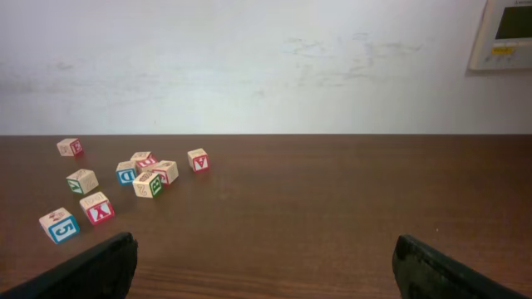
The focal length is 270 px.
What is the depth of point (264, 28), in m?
0.543
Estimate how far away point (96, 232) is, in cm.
36.7
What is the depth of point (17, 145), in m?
0.655
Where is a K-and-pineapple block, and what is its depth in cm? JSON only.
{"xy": [81, 181], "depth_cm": 44.5}
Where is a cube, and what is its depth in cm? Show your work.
Location: (58, 223)
Endpoints: (52, 212), (67, 239)
Size in pixels = √((67 - 52)² + (239 - 212)²) = 31 px
True size ≈ 4.2 cm
Distance from the camera = focal length · true size / size in pixels = 270 · 4.2 / 31 = 36.6 cm
